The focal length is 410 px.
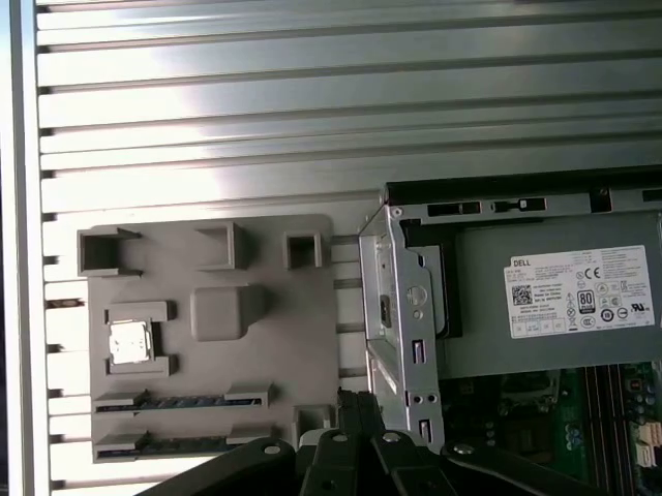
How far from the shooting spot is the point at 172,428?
0.355 metres

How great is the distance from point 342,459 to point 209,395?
29.0cm

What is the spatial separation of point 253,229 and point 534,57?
0.312 m

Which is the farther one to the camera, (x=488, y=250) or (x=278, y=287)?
(x=278, y=287)

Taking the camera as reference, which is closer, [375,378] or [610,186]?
[610,186]

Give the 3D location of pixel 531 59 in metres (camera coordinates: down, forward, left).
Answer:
(-0.186, 0.387, -0.191)

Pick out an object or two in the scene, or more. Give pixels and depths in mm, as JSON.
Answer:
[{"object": "cpu", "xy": [129, 342], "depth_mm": 345}]

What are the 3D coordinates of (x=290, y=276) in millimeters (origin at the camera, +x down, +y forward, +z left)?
(20, 364, 37)

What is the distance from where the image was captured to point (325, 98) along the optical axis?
38.2 centimetres

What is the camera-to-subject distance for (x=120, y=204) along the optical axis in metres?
0.373

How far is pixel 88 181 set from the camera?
1.227 feet

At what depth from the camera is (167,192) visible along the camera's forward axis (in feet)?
1.227

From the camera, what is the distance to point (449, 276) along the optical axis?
20.1cm

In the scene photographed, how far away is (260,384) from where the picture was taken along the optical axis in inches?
14.10

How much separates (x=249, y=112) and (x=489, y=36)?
240 mm

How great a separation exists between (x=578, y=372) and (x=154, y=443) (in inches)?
14.50

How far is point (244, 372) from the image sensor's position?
35.9cm

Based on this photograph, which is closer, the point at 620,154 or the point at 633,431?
the point at 633,431
